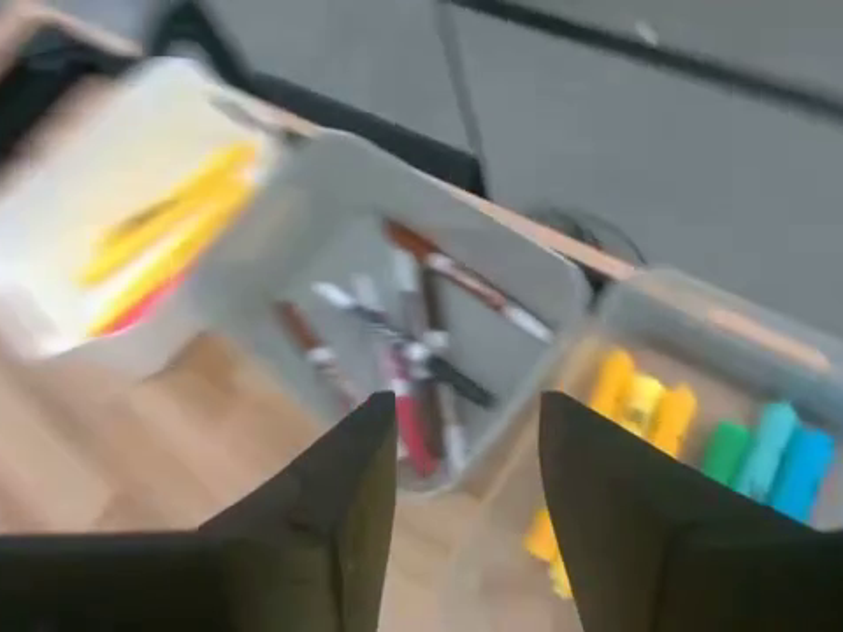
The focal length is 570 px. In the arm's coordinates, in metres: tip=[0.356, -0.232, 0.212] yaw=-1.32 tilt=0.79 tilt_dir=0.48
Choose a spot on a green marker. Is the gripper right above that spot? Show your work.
Green marker: pixel (729, 441)
Spot straight below the gripper: (527, 513)
Gap right in the image ≈ 0.104 m
Gap up in the image ≈ 0.032 m
Image right, in the arm's axes = (cos(yaw), sin(yaw)) = (cos(-1.32), sin(-1.32)) = (0.248, -0.969)
Image up, in the arm's axes = (-sin(yaw), cos(yaw)) = (0.969, 0.248)
Move = gap right · image right + gap up · image up = 0.104 · (0.248, -0.969) + 0.032 · (0.969, 0.248) = (0.057, -0.093) m
Target = tip + move = (0.356, -0.232) + (0.057, -0.093) = (0.413, -0.325) m
Length of the move = √(0.057² + (-0.093)²) = 0.109 m
Lined up (within 0.02 m)? 0.109 ≥ 0.02, so no
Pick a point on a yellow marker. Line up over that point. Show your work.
Yellow marker: pixel (675, 413)
Spot straight below the gripper: (527, 513)
Gap right in the image ≈ 0.080 m
Gap up in the image ≈ 0.048 m
Image right, in the arm's axes = (cos(yaw), sin(yaw)) = (cos(-1.32), sin(-1.32)) = (0.248, -0.969)
Image up, in the arm's axes = (-sin(yaw), cos(yaw)) = (0.969, 0.248)
Move = gap right · image right + gap up · image up = 0.080 · (0.248, -0.969) + 0.048 · (0.969, 0.248) = (0.066, -0.066) m
Target = tip + move = (0.356, -0.232) + (0.066, -0.066) = (0.422, -0.298) m
Length of the move = √(0.066² + (-0.066)²) = 0.093 m
Lined up to begin with (within 0.02 m)? 0.093 ≥ 0.02, so no
